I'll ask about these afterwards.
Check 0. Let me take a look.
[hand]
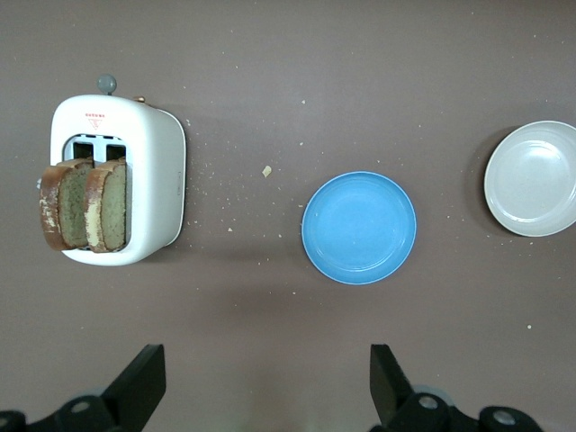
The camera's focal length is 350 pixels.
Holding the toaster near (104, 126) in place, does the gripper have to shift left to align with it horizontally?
Yes
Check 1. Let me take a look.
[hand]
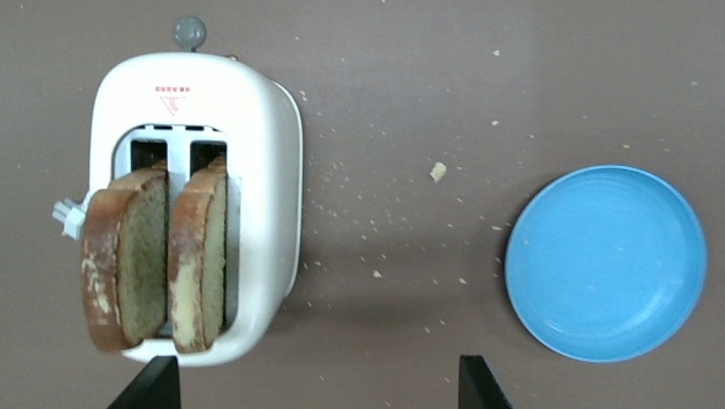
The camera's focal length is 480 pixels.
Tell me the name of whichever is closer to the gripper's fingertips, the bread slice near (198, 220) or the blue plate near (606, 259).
The bread slice
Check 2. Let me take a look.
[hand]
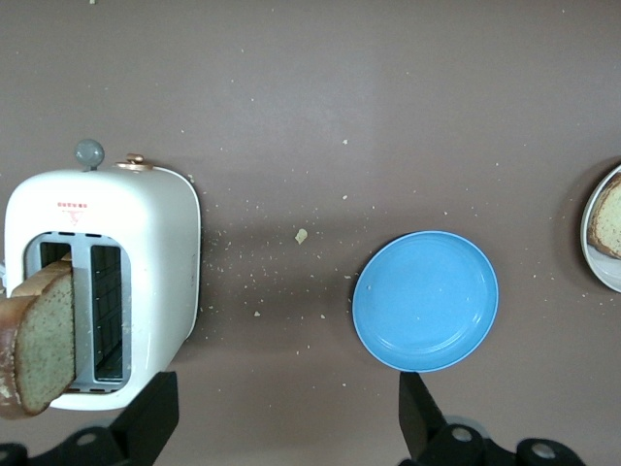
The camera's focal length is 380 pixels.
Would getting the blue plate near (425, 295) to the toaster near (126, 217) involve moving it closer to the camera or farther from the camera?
Closer
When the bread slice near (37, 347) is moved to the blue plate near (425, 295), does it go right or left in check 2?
Right
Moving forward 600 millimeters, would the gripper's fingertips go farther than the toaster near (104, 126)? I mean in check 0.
Yes
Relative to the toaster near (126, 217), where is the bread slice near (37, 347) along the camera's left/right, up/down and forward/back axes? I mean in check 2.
Left: 52 millimeters, down: 99 millimeters, back: 33 millimeters
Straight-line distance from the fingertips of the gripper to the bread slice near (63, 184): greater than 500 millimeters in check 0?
No
